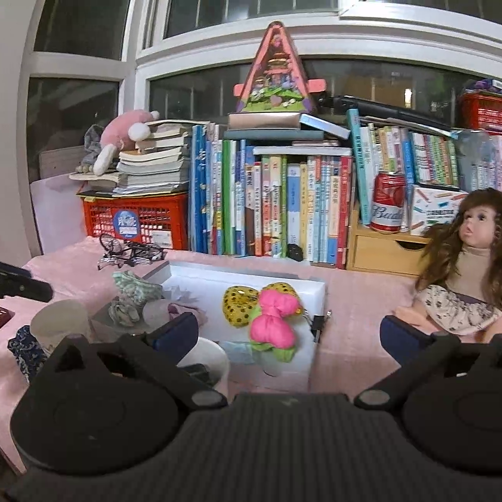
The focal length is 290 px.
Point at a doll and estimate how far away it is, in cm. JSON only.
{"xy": [476, 286], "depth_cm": 36.5}
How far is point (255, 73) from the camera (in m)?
0.59
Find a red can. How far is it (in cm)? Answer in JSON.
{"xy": [390, 187], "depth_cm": 50.7}
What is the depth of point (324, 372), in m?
0.31
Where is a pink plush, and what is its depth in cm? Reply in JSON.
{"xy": [268, 328], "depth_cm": 28.9}
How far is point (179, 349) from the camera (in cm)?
10.4
